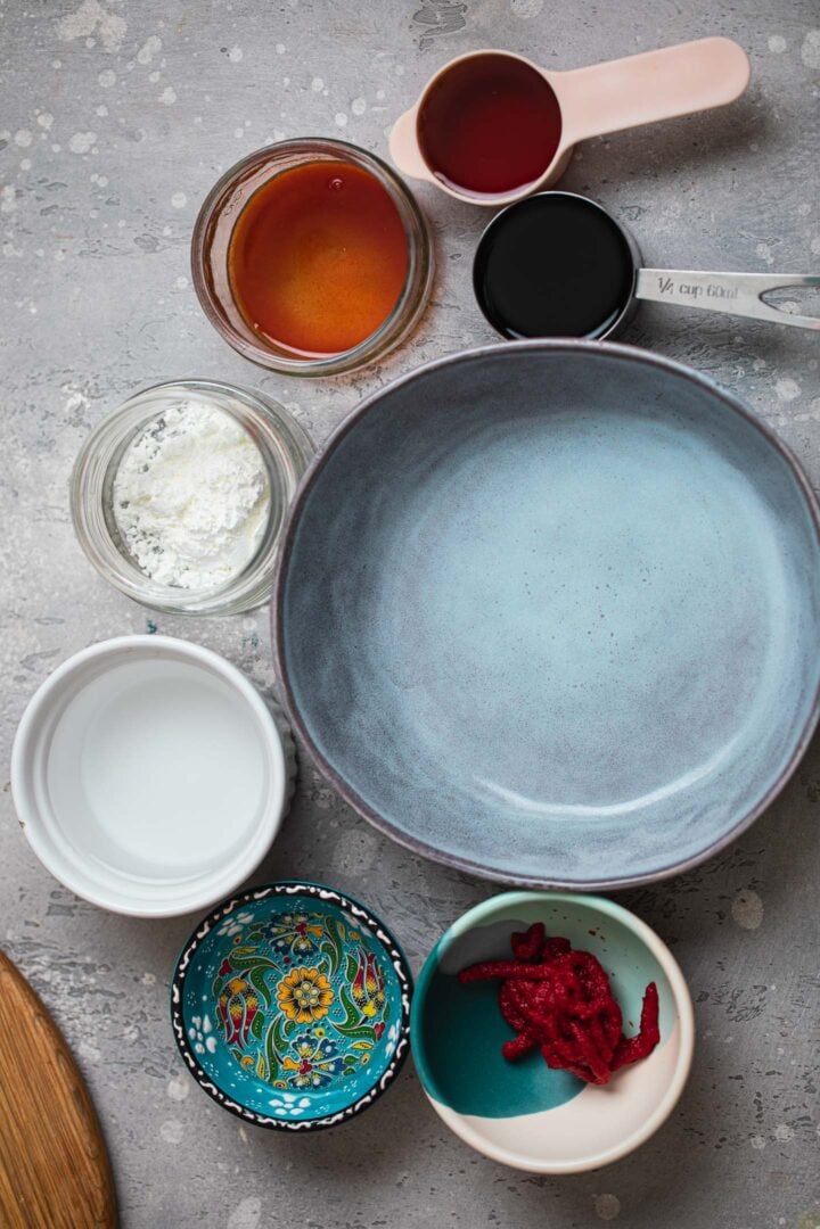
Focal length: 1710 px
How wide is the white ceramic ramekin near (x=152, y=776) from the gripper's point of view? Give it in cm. 9.0cm
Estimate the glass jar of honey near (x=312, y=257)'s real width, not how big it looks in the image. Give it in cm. 7.8cm
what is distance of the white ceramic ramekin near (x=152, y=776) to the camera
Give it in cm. 56.5cm
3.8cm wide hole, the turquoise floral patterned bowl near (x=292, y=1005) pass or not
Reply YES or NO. NO
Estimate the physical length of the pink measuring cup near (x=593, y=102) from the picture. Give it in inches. 4.5in
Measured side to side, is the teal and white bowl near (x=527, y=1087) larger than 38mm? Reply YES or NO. YES
